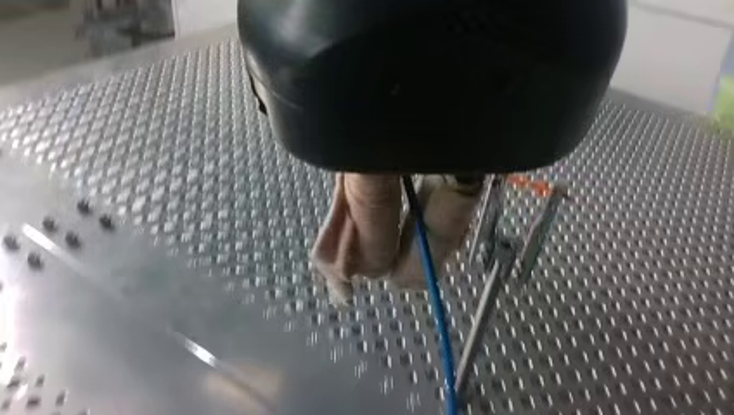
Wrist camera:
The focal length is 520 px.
Point column 135, row 118 to point column 700, row 149, how far, in centimetres? 68.0 centimeters
what is distance of point column 700, row 149 to the camera
(Unit: centimetres) 66.9 centimeters
What's the distance from my viewpoint to point column 618, row 80, in centimetres? 119.0 centimeters
Depth-wise, which is further back, point column 135, row 118 or point column 156, row 178? Point column 135, row 118
Looking at this photo, is point column 94, row 132 farther from the camera than point column 490, row 331? Yep
Estimate the camera's range to point column 134, row 293. (Unit: centimetres) 37.9 centimeters
